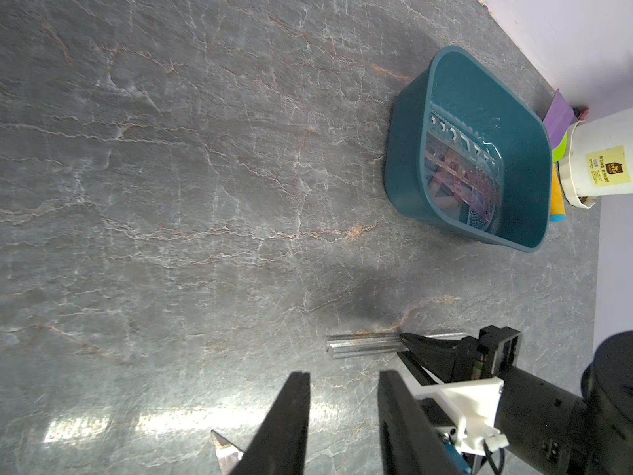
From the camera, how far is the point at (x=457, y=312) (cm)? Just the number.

33.8

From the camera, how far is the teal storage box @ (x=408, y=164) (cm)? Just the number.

23.5

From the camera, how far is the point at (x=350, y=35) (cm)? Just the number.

26.7

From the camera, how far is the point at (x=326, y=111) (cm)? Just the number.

25.5

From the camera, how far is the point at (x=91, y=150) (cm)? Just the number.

18.2

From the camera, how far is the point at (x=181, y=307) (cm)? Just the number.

20.3

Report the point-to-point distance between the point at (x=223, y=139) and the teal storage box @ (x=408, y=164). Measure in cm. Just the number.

15.8

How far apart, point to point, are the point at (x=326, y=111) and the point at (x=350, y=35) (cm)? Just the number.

8.5

